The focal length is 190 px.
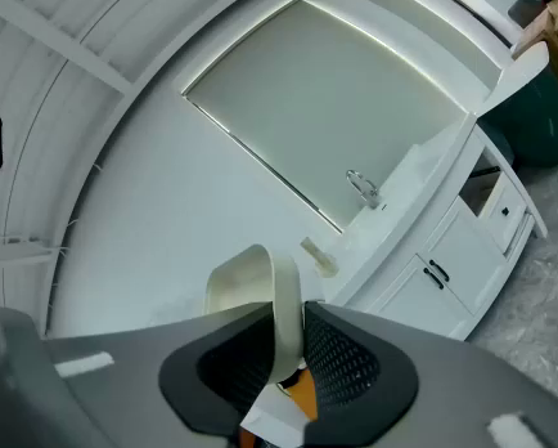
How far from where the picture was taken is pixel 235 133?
4.514ft

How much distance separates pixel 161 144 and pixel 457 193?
6.077ft

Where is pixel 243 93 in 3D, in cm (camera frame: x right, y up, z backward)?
(-30.2, 104.3, -137.1)

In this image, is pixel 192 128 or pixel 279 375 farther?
pixel 192 128

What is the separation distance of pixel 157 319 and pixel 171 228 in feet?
2.52

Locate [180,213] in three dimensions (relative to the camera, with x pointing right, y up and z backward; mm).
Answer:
(-696, 72, -1310)

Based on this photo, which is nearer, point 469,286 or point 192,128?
point 469,286

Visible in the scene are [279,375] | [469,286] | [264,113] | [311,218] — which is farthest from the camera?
[264,113]

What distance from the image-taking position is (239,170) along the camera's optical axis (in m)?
1.22

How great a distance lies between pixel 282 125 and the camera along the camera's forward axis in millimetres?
1313

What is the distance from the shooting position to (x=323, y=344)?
0.09m

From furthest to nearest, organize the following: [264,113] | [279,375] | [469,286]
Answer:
[264,113] → [469,286] → [279,375]

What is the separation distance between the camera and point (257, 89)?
4.431 feet

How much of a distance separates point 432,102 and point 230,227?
1.82 meters

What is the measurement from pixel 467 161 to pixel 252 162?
113.4 cm

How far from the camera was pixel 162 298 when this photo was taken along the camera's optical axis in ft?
4.45

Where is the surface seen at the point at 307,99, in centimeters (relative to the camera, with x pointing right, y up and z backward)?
(20.4, 92.9, -128.1)

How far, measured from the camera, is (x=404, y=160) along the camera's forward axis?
3.321 ft

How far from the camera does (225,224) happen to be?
4.078ft

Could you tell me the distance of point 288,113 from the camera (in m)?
1.30

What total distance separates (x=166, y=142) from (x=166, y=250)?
0.82 m

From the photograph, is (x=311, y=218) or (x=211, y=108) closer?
(x=311, y=218)

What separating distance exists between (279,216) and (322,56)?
138.7 cm
